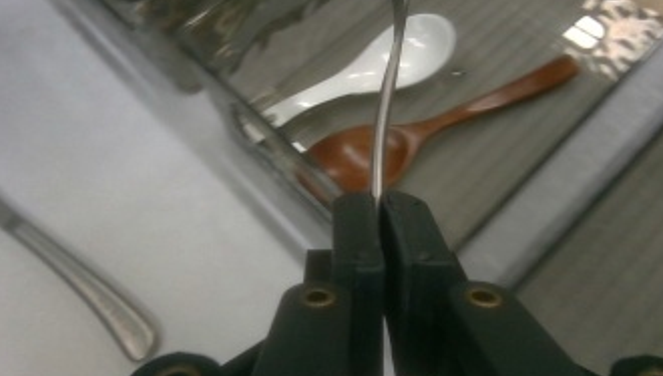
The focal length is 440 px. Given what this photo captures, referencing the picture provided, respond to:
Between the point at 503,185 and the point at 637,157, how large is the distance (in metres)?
0.080

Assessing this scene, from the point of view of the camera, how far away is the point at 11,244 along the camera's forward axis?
241 millimetres

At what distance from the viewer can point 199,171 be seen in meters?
0.254

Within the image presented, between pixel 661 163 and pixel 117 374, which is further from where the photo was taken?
pixel 661 163

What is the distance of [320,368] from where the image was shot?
5.3 centimetres

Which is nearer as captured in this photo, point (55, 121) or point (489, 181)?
point (489, 181)

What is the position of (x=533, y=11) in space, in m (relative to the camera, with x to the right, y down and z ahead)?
(0.134, -0.118, 0.289)

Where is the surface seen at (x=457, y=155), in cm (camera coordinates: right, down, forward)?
(7.1, -1.8, 24.8)

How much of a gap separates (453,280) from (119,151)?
0.796 ft

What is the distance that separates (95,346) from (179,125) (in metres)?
0.130

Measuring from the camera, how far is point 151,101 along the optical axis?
0.276m

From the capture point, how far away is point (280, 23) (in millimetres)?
294

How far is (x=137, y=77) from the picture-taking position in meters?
0.284

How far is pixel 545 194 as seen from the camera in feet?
0.776

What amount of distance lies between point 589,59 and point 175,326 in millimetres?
289

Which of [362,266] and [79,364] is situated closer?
[362,266]

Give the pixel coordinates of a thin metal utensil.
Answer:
(392, 75)

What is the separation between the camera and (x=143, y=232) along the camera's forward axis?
0.788 feet
